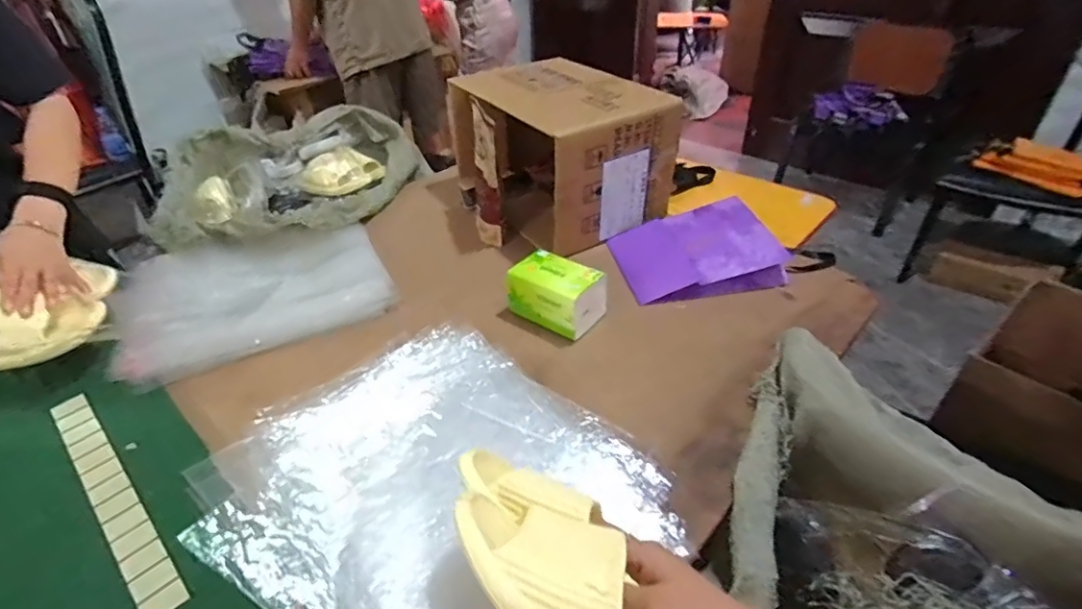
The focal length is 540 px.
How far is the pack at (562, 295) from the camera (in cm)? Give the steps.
Opposite edges: (506, 275), (606, 312)
Actual span across the line of sight ≈ 16.7 cm
Apparent span = √((606 − 506)² + (312 − 275)²) = 107 px
Depth = focal length × actual span / apparent span = 540 × 16.7 / 107 = 84.3 cm
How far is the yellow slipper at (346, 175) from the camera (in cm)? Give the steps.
Opposite edges: (300, 188), (375, 159)
Actual span across the line of sight ≈ 18.4 cm
Apparent span = √((375 − 300)² + (188 − 159)²) = 80 px
Depth = focal length × actual span / apparent span = 540 × 18.4 / 80 = 124.2 cm
